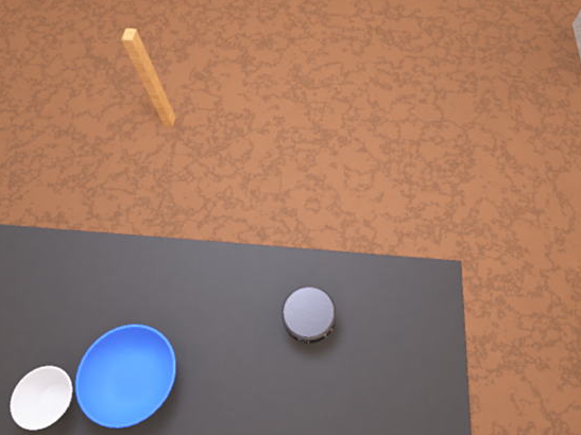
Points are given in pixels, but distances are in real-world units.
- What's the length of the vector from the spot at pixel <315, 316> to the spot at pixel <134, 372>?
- 28.8 cm
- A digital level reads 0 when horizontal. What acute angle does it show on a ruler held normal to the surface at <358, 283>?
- 90°
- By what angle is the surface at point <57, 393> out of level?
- 0°
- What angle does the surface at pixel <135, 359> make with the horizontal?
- 0°
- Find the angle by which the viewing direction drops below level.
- 63°
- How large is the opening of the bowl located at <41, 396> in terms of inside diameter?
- 8.0 cm
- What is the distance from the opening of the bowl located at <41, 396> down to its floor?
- 3.6 cm
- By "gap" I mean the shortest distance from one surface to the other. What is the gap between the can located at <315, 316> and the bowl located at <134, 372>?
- 16.5 cm
